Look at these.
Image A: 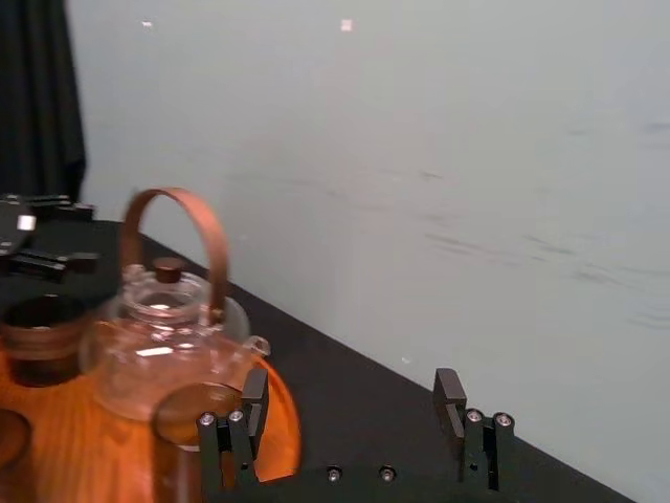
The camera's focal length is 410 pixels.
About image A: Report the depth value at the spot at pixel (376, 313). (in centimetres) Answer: 48.6
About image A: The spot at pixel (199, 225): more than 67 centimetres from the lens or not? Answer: no
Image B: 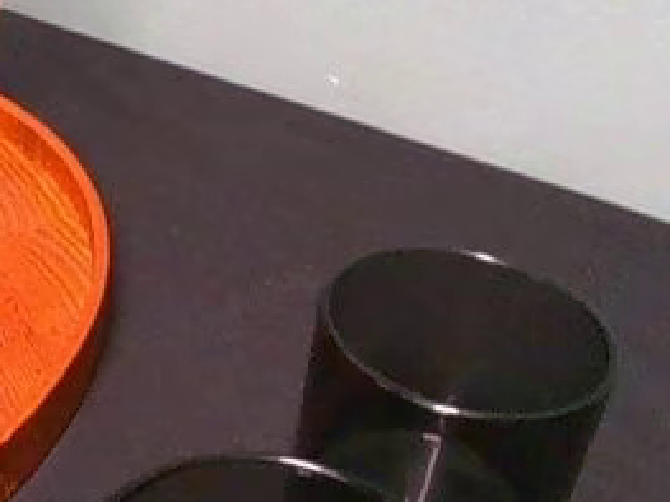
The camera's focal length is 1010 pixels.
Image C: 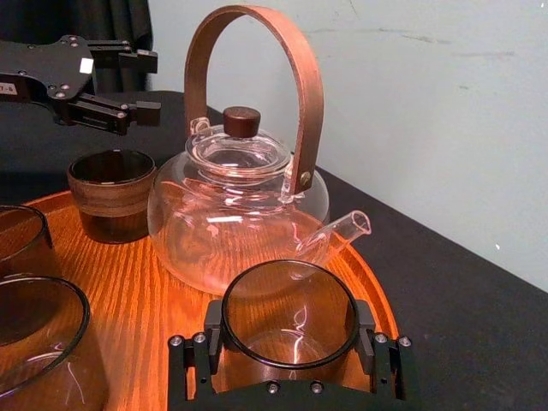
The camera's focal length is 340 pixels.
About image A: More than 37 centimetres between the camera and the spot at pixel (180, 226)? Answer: yes
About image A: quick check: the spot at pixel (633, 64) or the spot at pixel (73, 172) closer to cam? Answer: spot at pixel (633, 64)
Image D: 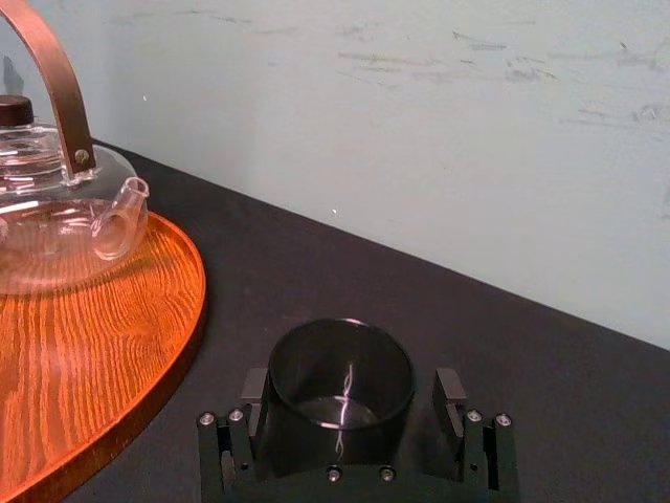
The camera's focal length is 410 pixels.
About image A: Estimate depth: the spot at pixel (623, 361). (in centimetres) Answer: 33.6
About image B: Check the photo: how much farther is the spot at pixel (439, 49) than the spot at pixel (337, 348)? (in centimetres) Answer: 23.6
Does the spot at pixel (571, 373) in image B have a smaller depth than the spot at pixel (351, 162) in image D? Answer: yes
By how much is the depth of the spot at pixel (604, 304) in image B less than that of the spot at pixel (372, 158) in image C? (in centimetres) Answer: 5.9
